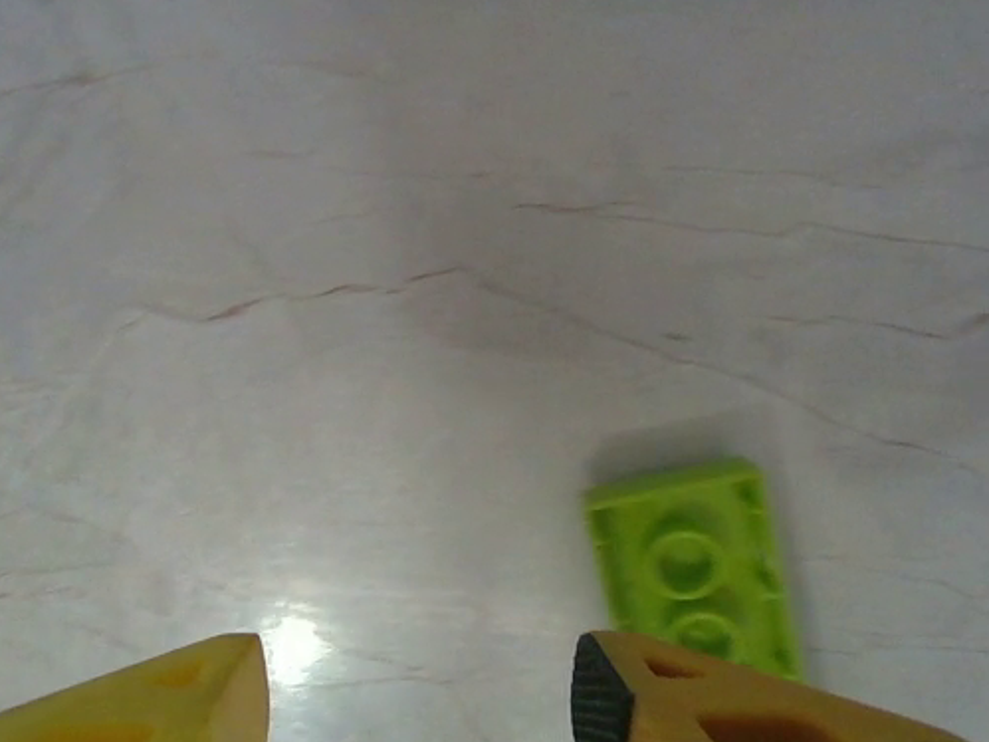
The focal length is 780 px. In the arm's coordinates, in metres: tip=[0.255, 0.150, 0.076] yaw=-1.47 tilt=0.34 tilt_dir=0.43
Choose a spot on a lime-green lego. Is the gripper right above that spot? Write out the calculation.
Lime-green lego: pixel (692, 554)
Going straight down, the gripper lands at: (457, 512)
Offset right in the image: about 0.044 m
Offset up in the image: about -0.004 m
Image right, in the arm's axes = (cos(yaw), sin(yaw)) = (cos(-1.47), sin(-1.47)) = (0.101, -0.995)
Image up, in the arm's axes = (-sin(yaw), cos(yaw)) = (0.995, 0.101)
Move = offset right * image right + offset up * image up = 0.044 * (0.101, -0.995) + (-0.004) * (0.995, 0.101) = (0.000, -0.044) m
Target = tip + move = (0.255, 0.150) + (0.000, -0.044) = (0.255, 0.106) m
Length of the move = sqrt(0.000^2 + (-0.044)^2) = 0.044 m
Lined up (within 0.02 m)? 0.044 >= 0.02, so no
